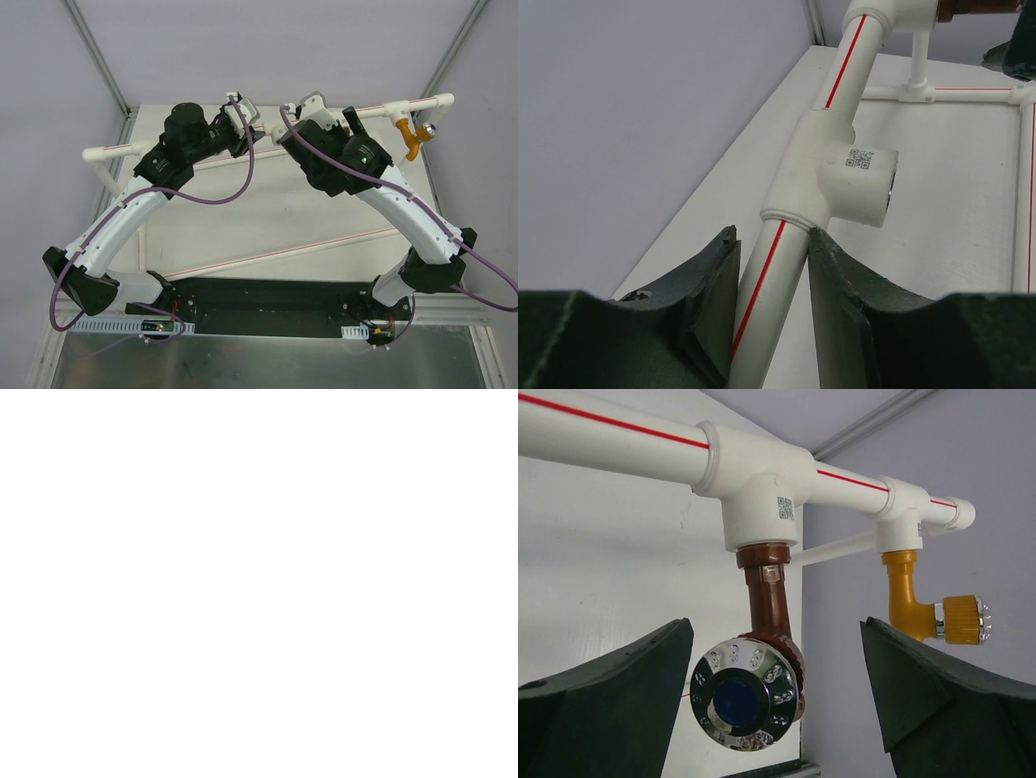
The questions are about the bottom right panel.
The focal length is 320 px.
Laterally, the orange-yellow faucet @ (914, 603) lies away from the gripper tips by 11 centimeters to the right.
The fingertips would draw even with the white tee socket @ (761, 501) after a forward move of 5 centimeters.
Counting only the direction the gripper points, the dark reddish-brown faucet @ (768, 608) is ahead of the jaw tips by 1 centimeter.
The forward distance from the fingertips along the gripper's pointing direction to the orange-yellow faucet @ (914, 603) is 7 centimeters.
